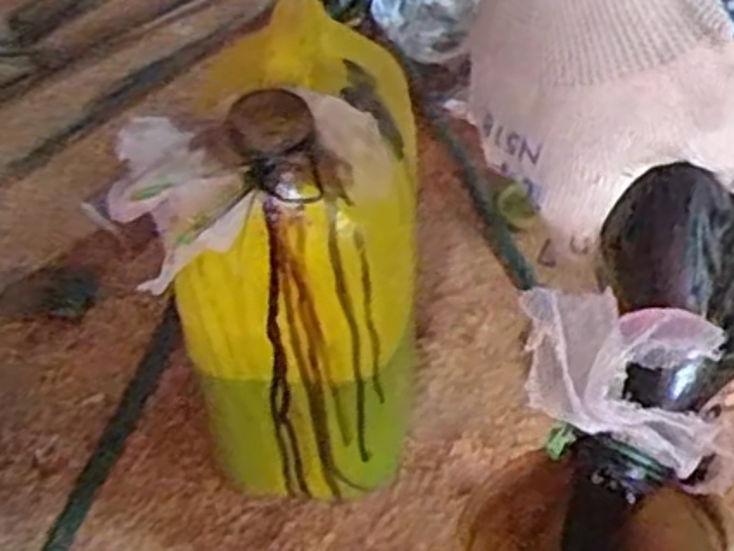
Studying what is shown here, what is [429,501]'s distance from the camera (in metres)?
0.670

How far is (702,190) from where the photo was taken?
1.019 ft

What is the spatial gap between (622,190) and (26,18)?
2.850 ft

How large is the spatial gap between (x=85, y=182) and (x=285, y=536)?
1.365ft

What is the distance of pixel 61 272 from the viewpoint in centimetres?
83.6

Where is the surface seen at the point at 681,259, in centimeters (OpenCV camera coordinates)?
(9.5, -0.5, 31.0)

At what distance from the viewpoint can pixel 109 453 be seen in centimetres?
69.9

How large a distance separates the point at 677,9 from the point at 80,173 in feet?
2.424

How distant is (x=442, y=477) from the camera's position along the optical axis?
681 millimetres

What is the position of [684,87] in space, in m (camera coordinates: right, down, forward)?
(0.089, -0.053, 0.285)

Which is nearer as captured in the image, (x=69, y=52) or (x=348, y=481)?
(x=348, y=481)

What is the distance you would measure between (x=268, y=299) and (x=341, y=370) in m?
0.062

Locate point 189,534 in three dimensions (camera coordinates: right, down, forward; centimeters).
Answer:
(-11.2, 16.3, 66.0)

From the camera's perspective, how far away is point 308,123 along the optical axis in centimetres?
48.9

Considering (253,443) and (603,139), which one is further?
(253,443)

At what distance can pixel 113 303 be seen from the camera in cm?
80.4

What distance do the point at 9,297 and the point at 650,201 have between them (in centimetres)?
62.1

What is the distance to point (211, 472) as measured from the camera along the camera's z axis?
688mm

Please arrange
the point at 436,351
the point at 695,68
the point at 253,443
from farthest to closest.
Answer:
the point at 436,351, the point at 253,443, the point at 695,68

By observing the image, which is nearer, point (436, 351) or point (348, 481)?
point (348, 481)

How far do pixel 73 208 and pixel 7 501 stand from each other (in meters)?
0.298

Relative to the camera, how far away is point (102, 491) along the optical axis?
2.225 feet

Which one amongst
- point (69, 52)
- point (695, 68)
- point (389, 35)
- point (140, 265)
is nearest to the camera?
point (695, 68)
